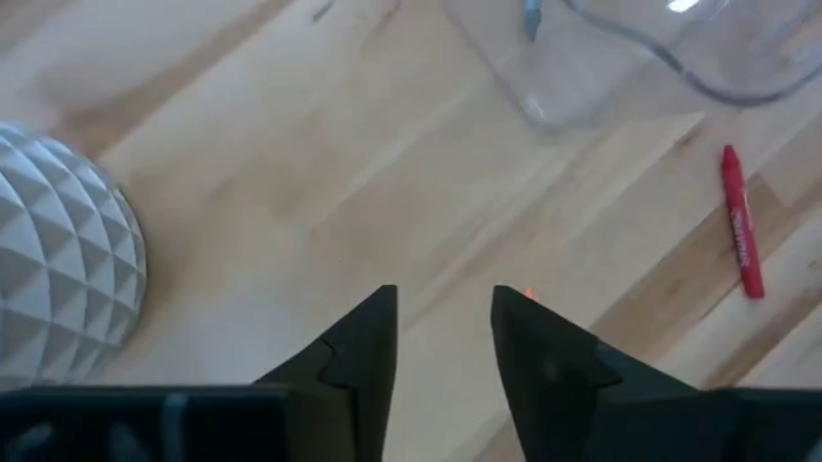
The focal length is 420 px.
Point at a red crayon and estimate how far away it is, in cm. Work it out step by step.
Location: (732, 167)
Opposite edges: (727, 145), (755, 298)
Size in the image = √((755 − 727)² + (298 − 145)²) = 156 px
Physical size ≈ 8.7 cm
Depth = focal length × physical size ÷ size in the image = 420 × 8.7 ÷ 156 = 23.4 cm
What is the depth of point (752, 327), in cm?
23.6
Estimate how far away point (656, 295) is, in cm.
22.8
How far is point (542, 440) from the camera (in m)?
0.077
